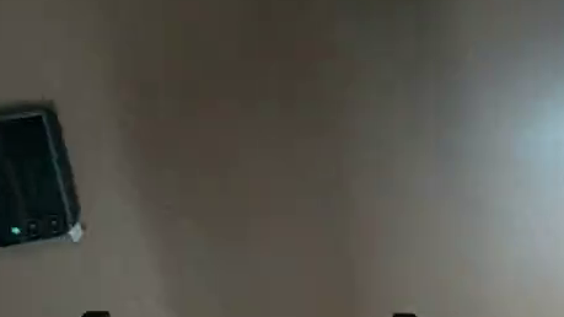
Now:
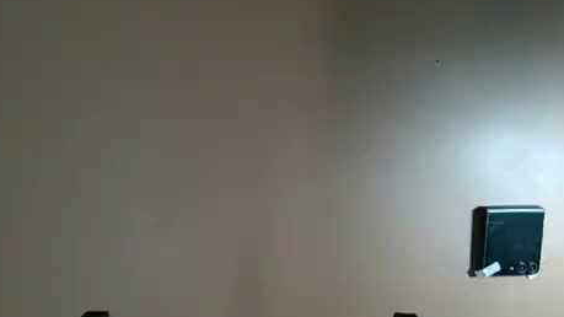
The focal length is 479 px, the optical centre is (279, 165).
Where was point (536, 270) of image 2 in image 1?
out of view
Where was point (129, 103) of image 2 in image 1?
[141, 269]
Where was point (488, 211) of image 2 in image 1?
out of view
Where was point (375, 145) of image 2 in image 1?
[530, 225]
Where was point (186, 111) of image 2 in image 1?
[234, 255]
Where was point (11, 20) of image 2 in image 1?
out of view
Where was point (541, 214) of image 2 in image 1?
out of view
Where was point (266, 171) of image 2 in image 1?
[377, 308]
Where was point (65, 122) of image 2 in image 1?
out of view
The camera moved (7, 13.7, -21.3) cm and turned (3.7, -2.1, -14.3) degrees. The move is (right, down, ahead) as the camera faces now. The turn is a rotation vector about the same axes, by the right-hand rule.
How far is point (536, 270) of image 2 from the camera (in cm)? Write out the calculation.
In image 1: out of view, so can't triangulate
Estimated depth: about 57.9 cm
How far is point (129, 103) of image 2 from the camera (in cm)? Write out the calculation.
In image 1: (141, 269)
Lens distortion: small
With the camera's turn undone = (141, 269) rotated by (-3.7, 2.1, 14.3) degrees = (133, 265)
Disparity in y = 265 - 103 = 162 px
Pixels from centre = 265 - 165 = 100 px
Depth = (focal length * move down - pixels from centre * move ahead) / disparity = (479 * 13.7 - 100 * (-21.3)) / 162 = (6562.3 - (-2130)) / 162 = 8692.3 / 162 = 53.7 cm
